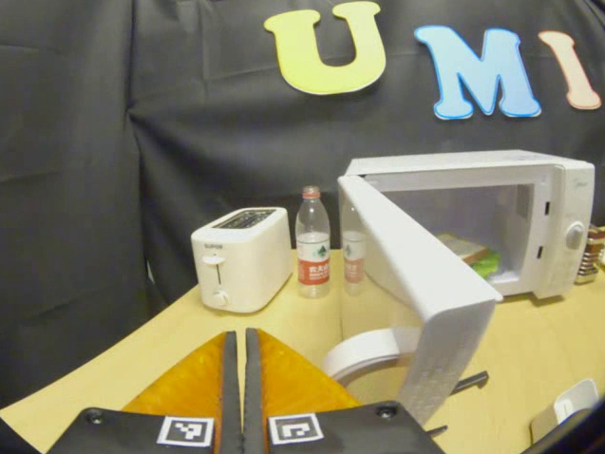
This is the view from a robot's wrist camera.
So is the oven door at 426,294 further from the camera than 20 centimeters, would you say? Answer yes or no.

No.

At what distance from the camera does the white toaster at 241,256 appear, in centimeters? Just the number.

50.0

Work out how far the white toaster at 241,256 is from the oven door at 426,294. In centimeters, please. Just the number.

41.8

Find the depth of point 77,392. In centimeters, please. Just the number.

27.8

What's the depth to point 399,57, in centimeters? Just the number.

69.0

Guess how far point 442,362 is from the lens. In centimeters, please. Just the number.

10.8

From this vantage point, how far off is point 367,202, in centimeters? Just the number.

27.1

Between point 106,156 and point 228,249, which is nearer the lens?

point 228,249

